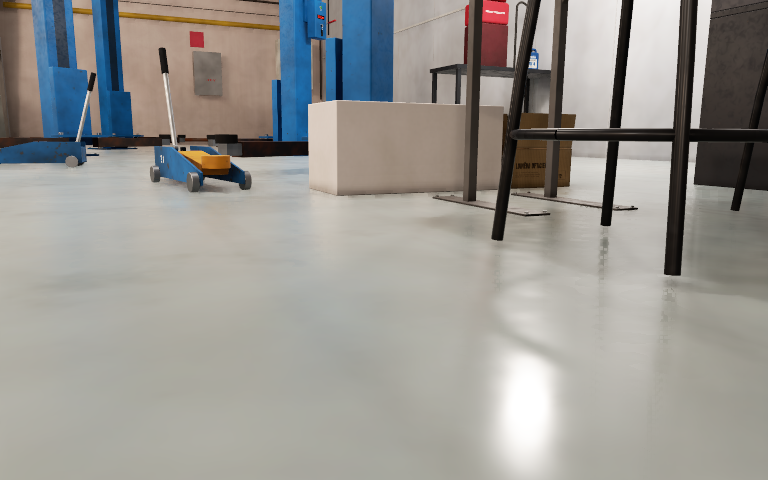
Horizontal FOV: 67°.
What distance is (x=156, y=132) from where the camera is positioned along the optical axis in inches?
463.04

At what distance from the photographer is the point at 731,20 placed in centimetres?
233.3

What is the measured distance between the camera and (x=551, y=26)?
6336mm

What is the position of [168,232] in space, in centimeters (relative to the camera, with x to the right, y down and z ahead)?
(-43.7, -1.5, 118.2)

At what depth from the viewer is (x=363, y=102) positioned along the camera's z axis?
6.286 ft

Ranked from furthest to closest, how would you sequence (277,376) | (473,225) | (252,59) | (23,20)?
(252,59)
(23,20)
(473,225)
(277,376)

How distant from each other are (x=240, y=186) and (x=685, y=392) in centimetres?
186.3

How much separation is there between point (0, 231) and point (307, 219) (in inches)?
24.77

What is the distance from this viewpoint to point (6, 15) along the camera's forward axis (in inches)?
409.71

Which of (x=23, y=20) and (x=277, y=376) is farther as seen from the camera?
(x=23, y=20)

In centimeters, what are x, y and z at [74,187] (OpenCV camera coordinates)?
(-115.0, -19.5, 216.5)

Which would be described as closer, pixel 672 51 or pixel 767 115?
pixel 767 115

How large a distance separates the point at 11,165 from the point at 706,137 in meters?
3.978

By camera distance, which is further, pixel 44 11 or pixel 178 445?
pixel 44 11

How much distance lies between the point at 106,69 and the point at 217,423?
8.218m

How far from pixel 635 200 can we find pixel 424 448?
67.09 inches

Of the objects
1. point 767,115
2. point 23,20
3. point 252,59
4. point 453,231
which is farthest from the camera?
point 252,59

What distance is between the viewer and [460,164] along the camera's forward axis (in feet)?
6.930

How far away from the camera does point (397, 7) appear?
9.563 metres

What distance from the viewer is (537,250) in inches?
40.31

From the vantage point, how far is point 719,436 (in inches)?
15.28

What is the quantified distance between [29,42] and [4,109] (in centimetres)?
132.3

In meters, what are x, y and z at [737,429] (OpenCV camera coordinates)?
(0.241, 0.129, 0.398)
